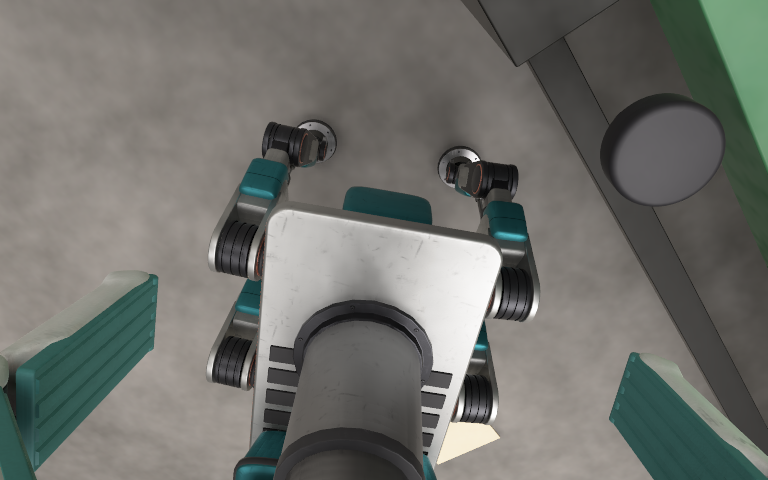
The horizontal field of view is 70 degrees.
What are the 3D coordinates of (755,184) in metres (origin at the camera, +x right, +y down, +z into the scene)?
(0.257, -0.038, 0.378)

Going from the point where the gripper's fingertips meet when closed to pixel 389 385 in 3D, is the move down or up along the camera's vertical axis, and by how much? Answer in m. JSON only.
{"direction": "down", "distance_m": 0.133}

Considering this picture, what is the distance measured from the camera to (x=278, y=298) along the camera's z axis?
730mm

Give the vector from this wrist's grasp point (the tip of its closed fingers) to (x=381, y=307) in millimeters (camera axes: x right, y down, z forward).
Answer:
(-6, 55, 548)

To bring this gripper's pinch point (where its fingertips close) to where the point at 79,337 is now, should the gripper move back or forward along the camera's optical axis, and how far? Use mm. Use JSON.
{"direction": "back", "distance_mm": 47}

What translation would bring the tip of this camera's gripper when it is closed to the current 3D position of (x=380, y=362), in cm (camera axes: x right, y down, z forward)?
(-0.7, 11.3, 48.2)

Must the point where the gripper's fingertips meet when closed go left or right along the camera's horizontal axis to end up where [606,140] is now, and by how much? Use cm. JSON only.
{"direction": "right", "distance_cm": 12.0}

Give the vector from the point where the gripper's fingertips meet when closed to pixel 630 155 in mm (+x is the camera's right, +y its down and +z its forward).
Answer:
(128, -78, 121)

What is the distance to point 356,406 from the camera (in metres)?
0.58

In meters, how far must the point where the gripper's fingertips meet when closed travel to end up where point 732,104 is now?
0.29

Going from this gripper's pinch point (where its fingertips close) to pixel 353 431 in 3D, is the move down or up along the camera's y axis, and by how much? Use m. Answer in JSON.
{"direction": "down", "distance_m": 0.160}

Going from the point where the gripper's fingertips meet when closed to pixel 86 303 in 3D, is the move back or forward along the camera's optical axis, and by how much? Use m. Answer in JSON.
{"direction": "back", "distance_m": 0.034}

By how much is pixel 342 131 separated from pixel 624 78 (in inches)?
23.36

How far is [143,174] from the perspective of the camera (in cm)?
125.7

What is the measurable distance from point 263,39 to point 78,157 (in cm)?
52.1

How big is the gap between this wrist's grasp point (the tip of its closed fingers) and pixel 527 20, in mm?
298

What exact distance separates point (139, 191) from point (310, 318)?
754mm

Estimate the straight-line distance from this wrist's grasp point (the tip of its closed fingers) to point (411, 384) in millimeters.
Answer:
513

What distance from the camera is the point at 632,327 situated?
1.42 metres

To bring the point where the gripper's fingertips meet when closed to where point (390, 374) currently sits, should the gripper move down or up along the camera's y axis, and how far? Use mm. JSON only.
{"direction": "down", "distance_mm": 125}
